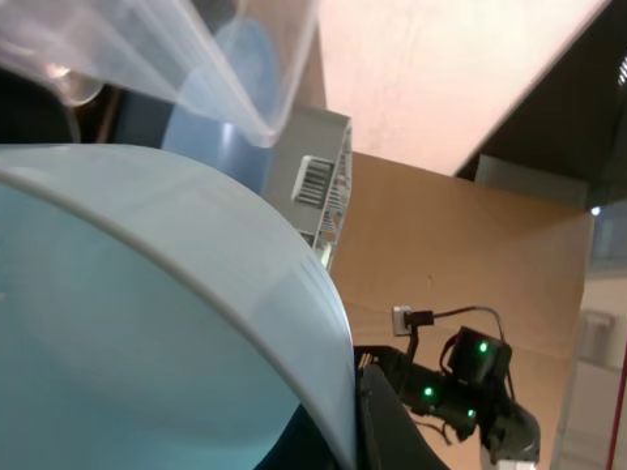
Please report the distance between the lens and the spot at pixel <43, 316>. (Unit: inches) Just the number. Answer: 5.1
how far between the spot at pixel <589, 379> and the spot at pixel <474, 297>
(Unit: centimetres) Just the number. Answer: 244.7
